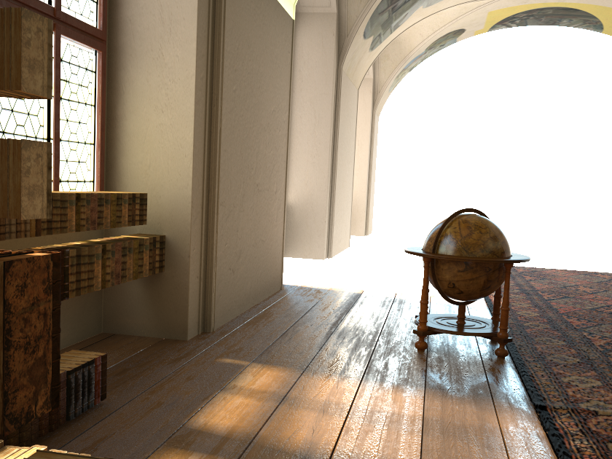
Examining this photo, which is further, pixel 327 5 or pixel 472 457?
pixel 327 5

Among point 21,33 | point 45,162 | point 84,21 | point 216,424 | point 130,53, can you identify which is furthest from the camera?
point 130,53

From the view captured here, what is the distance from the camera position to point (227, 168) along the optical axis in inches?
276

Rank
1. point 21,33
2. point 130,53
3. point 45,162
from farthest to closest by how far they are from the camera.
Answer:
point 130,53, point 45,162, point 21,33

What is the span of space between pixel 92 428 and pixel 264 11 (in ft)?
18.6

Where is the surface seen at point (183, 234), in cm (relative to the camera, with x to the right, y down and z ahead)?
(-119, 6, 633)

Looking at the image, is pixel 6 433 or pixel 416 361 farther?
pixel 416 361

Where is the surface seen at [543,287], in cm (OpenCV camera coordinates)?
(420, 102, 1126)

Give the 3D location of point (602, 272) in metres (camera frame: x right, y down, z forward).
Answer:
(6.54, 0.96, 14.03)

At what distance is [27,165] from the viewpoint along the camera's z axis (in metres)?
2.19

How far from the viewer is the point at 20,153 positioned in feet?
7.09

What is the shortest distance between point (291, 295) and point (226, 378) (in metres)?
4.15

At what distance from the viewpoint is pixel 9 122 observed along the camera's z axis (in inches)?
197

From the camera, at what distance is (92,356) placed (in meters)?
4.38

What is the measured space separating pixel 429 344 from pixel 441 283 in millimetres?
697

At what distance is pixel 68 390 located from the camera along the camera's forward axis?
13.2 feet

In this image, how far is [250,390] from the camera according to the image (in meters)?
4.92

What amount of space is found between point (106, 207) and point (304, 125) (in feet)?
30.1

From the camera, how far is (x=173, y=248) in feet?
20.9

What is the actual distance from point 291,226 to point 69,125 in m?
8.63

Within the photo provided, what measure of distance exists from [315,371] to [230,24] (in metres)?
3.70

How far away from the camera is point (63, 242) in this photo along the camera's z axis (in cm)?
581

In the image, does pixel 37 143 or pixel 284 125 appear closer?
pixel 37 143
